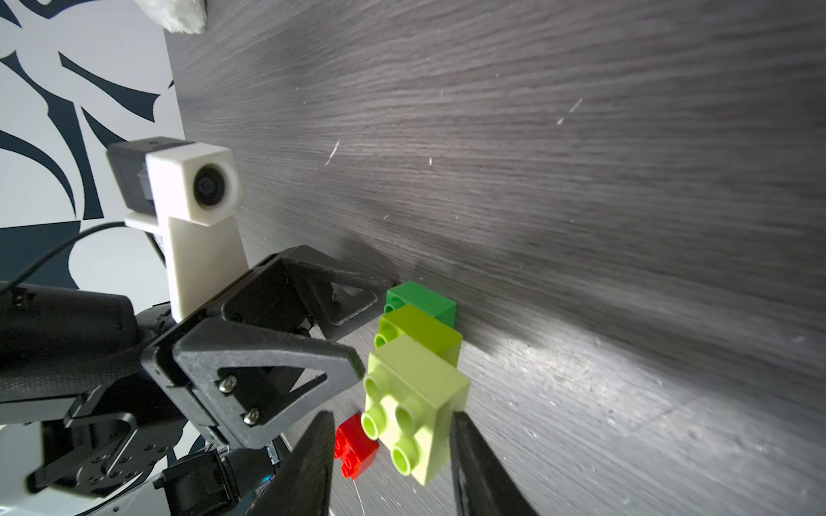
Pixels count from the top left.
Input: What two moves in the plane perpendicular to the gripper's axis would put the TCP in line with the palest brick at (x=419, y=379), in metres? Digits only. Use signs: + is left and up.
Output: (-0.005, 0.012)
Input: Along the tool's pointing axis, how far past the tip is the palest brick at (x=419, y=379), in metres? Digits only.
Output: 0.007
